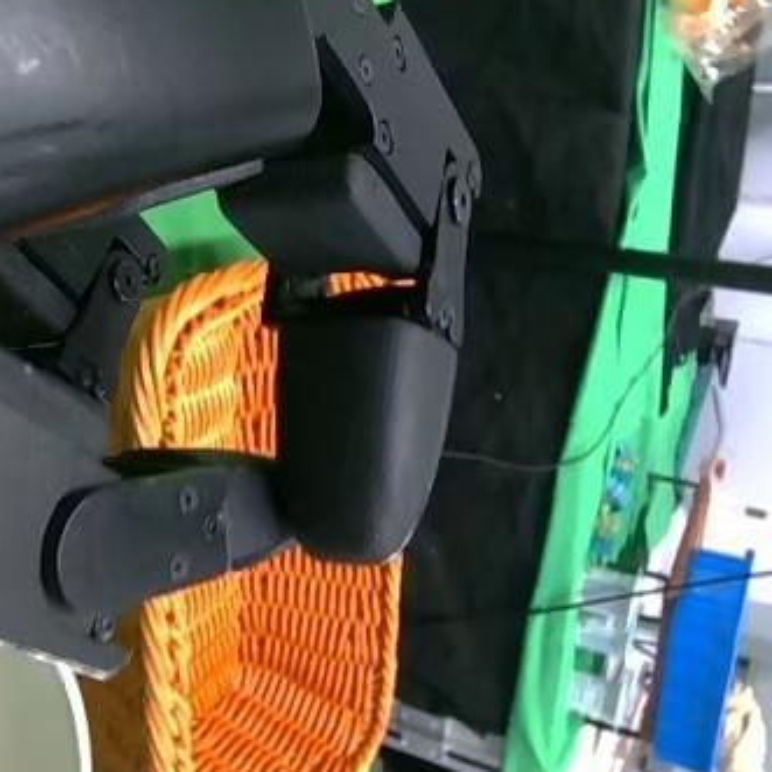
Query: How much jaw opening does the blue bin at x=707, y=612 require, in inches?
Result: 2.9
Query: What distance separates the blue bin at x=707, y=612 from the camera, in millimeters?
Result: 1065
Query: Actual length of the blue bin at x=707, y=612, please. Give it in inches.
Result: 10.3
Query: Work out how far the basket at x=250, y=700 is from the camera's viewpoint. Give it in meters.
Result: 0.502
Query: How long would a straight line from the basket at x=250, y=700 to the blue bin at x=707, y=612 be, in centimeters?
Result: 74.4
